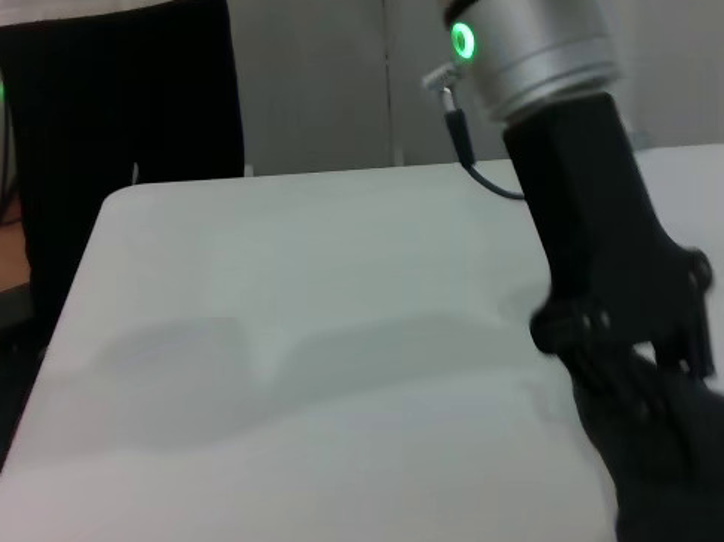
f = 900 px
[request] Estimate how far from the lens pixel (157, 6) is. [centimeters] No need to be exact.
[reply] It's roughly 129 centimeters from the lens.
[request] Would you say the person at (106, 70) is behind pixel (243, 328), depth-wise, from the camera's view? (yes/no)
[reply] yes
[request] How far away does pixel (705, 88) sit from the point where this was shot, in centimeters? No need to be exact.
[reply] 118 centimeters from the camera.
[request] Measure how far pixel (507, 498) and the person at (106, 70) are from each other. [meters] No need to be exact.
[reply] Straight line: 1.03 meters.
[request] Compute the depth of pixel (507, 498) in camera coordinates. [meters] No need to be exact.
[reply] Somewhere near 0.42 meters.
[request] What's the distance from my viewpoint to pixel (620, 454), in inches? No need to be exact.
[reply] The camera is 13 inches from pixel (620, 454).
